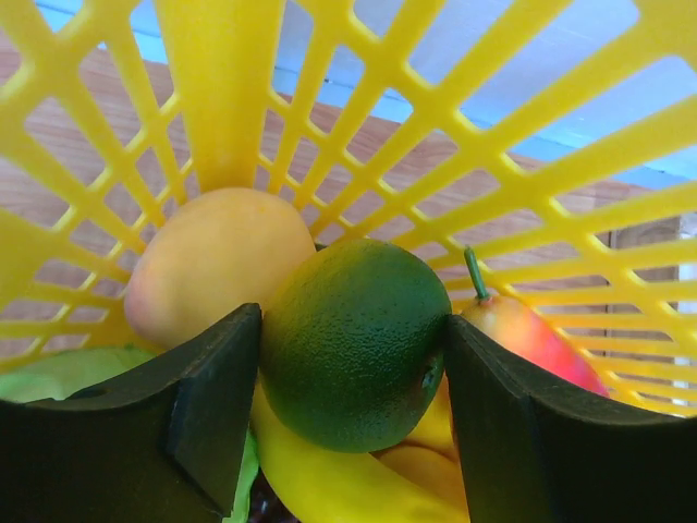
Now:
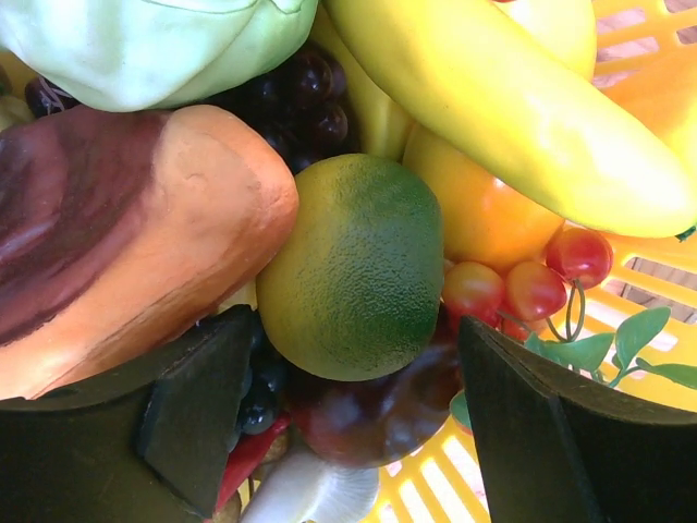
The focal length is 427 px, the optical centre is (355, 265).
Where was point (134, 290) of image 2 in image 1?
out of view
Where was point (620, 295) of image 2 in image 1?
out of view
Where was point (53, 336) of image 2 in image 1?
out of view
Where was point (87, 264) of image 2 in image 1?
out of view
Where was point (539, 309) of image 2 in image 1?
out of view
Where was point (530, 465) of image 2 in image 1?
on the gripper
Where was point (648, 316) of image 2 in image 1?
out of view
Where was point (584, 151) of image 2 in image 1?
out of view
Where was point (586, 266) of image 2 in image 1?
out of view
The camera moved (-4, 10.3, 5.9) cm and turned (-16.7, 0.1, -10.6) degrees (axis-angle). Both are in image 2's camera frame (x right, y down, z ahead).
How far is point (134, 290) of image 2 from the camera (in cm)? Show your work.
In image 1: out of view, so can't triangulate
Depth: about 10.0 cm
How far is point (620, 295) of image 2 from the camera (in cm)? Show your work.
In image 1: out of view, so can't triangulate
Depth: about 19.6 cm
